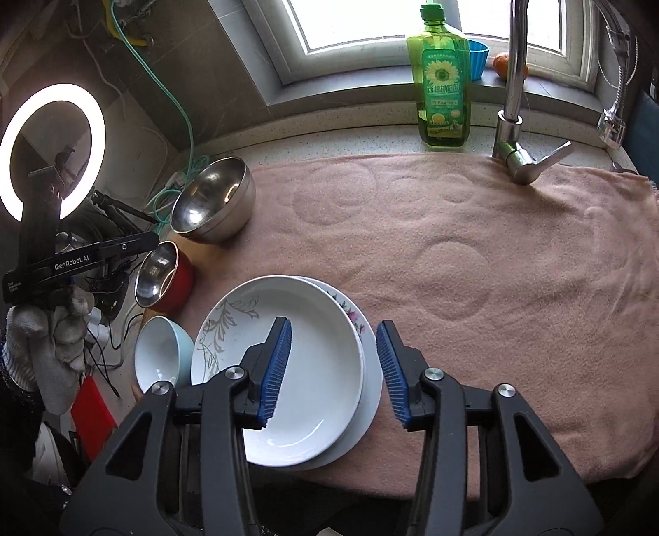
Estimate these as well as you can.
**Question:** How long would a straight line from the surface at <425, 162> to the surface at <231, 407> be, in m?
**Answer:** 0.363 metres.

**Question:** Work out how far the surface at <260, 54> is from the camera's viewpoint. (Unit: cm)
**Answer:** 40.9 centimetres.

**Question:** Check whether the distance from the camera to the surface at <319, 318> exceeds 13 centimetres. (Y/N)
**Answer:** Y.

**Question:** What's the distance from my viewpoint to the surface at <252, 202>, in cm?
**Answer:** 34.5 centimetres.

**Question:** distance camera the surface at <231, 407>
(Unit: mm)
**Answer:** 61 millimetres.

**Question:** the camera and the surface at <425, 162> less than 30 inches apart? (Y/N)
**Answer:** Y.

